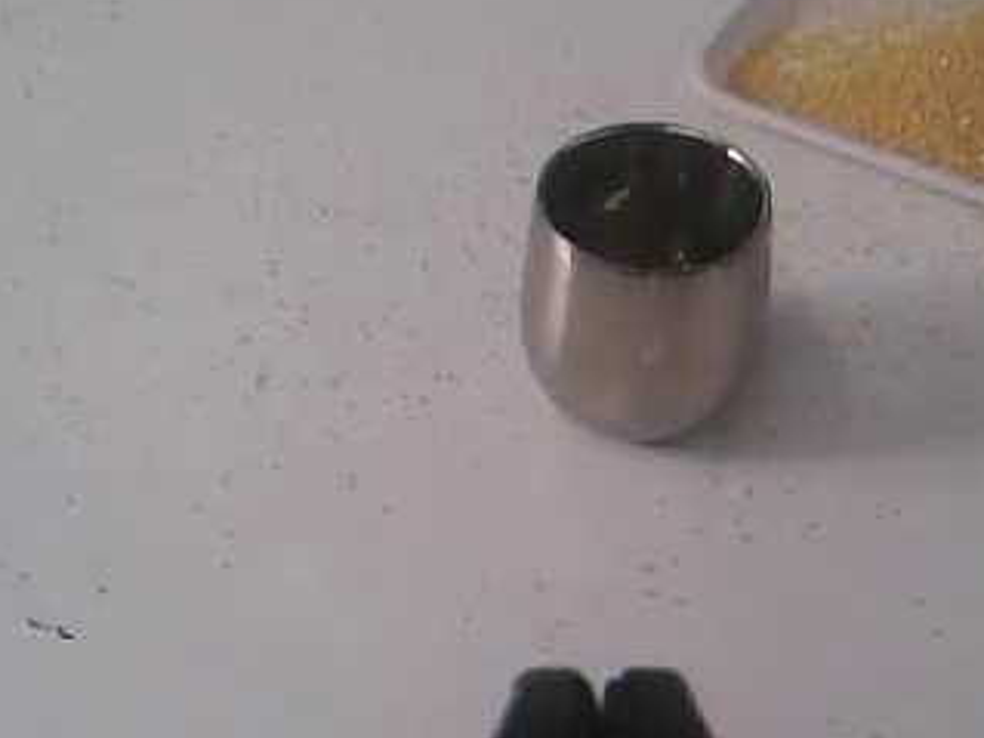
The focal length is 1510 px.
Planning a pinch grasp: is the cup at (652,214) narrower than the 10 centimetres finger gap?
yes
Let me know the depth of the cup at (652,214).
I'd estimate 46.6 centimetres.
